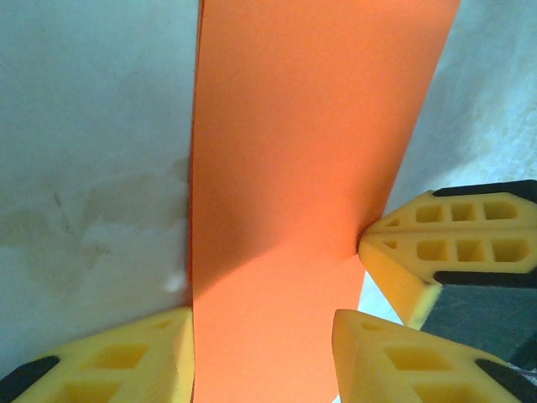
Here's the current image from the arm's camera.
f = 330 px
Query: Estimate the distance from the camera to the orange sheet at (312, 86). Answer in a sentence.
Result: That's 9.5 cm.
Query: Determine whether the gripper is lined up with the orange sheet to a tolerance of 2.9 cm. Write 1 for yes and 0 for no.
Result: 0
